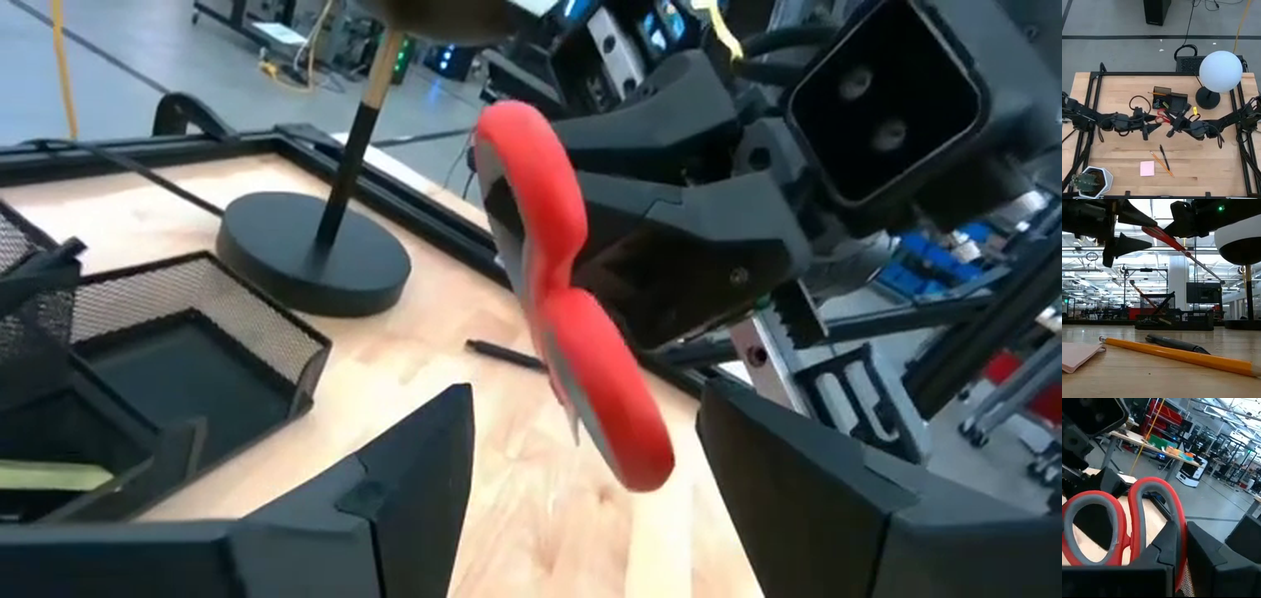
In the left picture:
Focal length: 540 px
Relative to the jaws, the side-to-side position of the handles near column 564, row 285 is 0.2 inches to the left.
